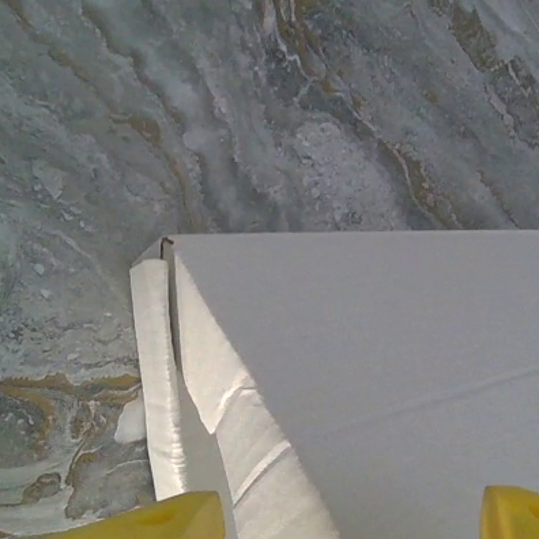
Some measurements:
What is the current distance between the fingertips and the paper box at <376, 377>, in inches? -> 2.0
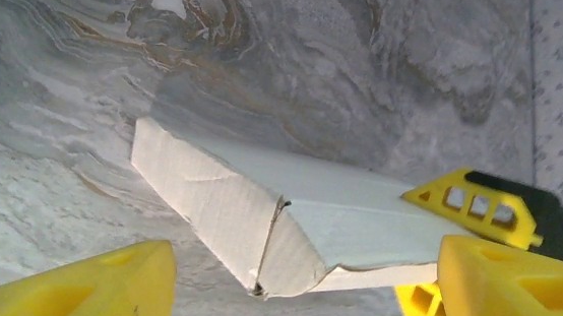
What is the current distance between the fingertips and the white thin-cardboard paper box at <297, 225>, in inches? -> 0.7
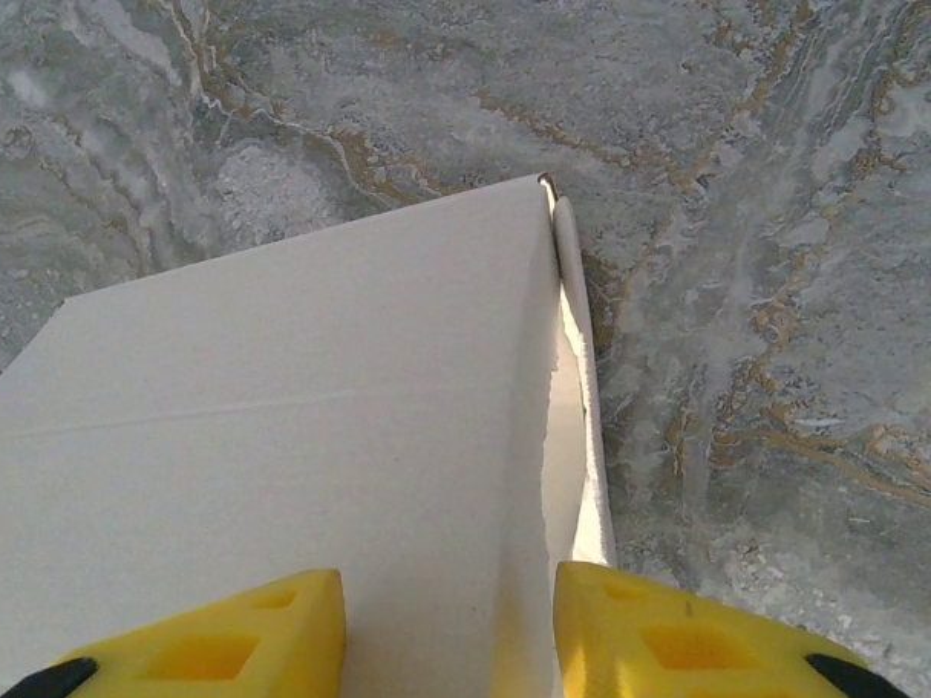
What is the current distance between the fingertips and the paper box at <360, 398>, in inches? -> 1.9
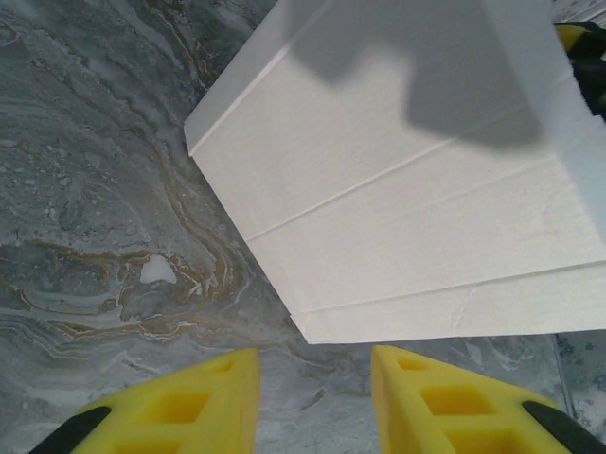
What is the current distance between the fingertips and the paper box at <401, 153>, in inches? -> 3.8
